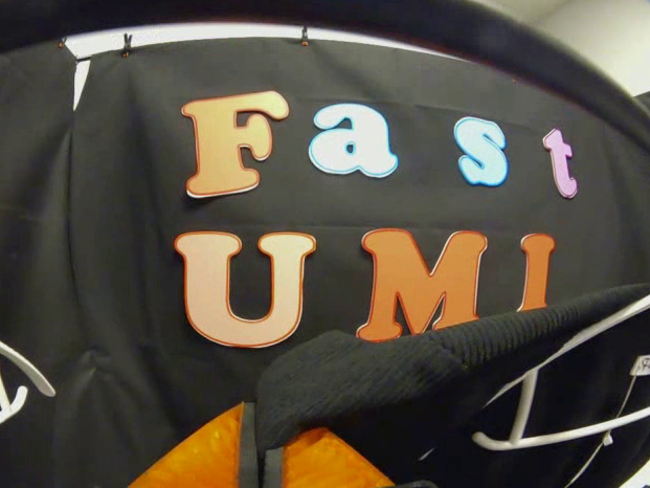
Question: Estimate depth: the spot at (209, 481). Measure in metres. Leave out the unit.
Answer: 0.067

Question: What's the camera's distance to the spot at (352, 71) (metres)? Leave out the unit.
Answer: 0.868

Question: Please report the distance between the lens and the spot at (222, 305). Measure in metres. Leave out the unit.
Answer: 0.697

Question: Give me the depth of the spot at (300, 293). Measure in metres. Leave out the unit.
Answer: 0.733

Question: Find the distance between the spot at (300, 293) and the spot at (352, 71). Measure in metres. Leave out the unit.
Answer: 0.725

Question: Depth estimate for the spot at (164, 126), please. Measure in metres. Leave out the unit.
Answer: 0.731

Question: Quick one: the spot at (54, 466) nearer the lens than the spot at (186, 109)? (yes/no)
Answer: yes

